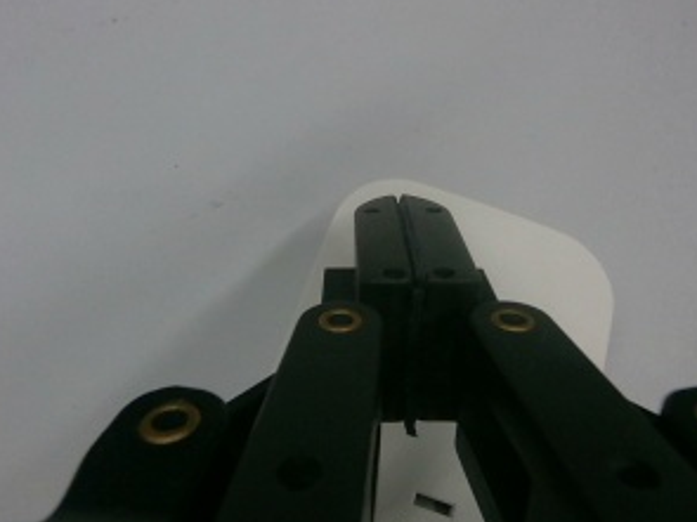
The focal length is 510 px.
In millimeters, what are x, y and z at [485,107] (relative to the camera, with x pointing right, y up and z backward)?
(46, 51, -171)

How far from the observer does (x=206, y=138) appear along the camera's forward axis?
160mm

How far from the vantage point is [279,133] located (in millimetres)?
163

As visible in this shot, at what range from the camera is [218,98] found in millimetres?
166

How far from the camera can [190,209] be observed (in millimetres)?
151

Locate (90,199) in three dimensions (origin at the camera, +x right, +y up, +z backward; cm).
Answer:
(-7.5, 1.8, -15.1)

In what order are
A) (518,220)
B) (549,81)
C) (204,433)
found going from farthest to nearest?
1. (549,81)
2. (518,220)
3. (204,433)

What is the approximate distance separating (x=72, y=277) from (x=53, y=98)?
2.44 inches

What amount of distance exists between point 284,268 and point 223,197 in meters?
0.03

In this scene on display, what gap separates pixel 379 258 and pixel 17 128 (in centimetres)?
13.4

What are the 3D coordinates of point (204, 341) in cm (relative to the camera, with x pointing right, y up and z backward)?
(-3.8, -2.1, -13.7)

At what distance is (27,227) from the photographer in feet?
0.48

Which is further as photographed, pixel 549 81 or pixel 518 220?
pixel 549 81

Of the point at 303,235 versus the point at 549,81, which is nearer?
the point at 303,235

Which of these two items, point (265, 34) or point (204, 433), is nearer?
point (204, 433)

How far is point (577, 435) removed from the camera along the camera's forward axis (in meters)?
0.05

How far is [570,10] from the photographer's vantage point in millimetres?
189

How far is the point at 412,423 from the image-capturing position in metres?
0.09

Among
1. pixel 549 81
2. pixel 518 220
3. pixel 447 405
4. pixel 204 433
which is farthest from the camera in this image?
pixel 549 81

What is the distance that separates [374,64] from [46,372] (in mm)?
135

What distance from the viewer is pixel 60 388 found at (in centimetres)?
13.1

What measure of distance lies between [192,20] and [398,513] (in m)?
0.17

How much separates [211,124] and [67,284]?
0.06 metres
